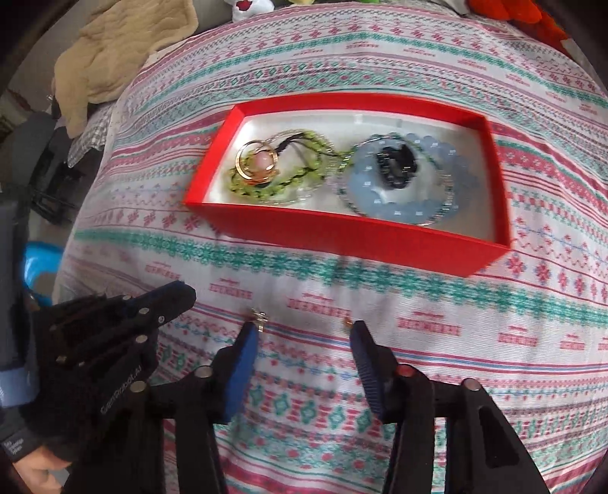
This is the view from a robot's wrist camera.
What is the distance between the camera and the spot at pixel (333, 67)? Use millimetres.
approximately 184 mm
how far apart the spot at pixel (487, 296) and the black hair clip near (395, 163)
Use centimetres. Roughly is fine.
approximately 11 cm
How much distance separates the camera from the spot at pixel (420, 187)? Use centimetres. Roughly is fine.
approximately 12 cm
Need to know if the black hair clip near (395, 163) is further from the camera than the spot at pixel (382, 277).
no
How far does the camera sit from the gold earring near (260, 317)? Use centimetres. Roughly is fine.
approximately 16 cm
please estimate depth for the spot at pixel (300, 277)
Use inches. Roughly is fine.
approximately 6 in
